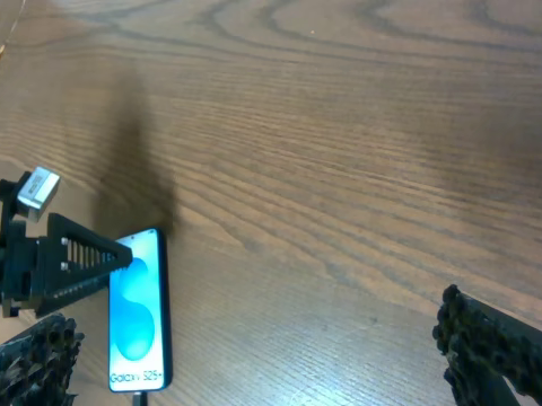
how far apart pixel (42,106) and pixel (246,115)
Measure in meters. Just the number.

0.393

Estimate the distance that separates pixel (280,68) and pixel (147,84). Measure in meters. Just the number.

0.190

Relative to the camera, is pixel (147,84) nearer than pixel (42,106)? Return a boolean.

true

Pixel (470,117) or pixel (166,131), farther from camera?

pixel (166,131)

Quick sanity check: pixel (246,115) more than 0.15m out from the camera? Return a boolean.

true

